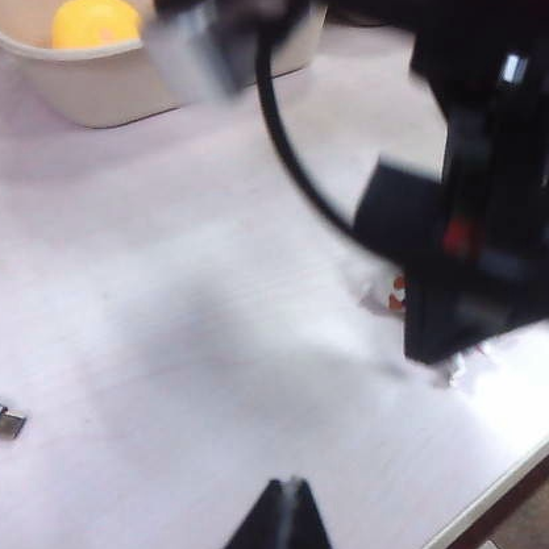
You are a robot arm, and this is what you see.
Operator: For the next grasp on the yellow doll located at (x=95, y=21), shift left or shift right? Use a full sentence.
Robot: From the hand's current position, the yellow doll located at (x=95, y=21) is to the left.
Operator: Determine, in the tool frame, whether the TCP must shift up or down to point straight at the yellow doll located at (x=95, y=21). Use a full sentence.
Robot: To aim directly at the yellow doll located at (x=95, y=21), the end effector must shift, in its own frame, up.
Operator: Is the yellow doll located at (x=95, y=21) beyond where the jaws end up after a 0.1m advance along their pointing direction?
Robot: yep
